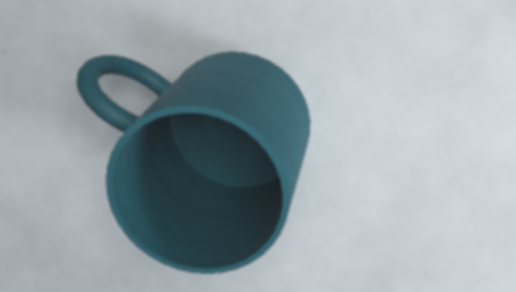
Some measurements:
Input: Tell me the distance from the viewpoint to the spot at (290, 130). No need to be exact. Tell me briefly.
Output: 0.35 metres or so.
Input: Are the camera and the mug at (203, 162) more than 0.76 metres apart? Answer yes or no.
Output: no
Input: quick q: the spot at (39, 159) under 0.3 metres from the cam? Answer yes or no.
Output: no
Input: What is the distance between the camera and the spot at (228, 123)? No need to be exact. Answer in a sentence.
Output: The spot at (228, 123) sits about 0.41 metres away.
